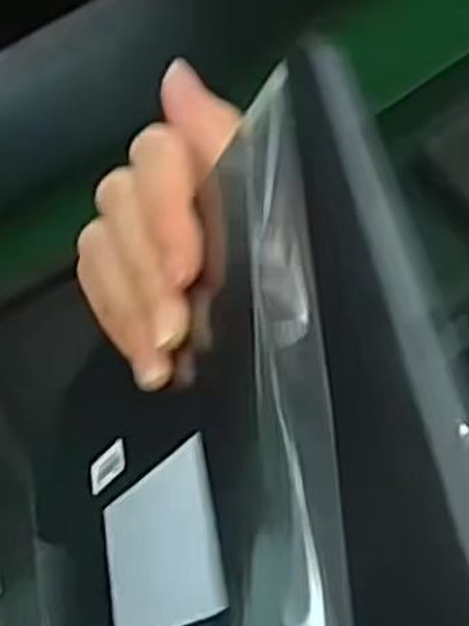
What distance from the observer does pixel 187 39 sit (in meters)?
1.00

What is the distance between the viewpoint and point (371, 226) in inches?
6.52

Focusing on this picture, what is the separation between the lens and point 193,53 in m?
1.01

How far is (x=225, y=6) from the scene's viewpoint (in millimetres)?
1019

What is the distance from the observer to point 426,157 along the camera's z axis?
70.3 centimetres

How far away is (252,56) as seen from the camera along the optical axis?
105.6 cm

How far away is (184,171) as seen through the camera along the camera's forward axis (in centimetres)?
23.9

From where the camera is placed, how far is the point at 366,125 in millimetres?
177

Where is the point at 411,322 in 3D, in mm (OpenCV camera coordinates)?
(34, 2, 156)

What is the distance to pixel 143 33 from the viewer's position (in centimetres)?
93.8

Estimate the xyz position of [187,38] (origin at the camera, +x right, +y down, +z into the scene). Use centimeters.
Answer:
(-5.6, -33.2, 99.8)

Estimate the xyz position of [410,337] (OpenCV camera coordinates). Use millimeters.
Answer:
(33, 4, 154)
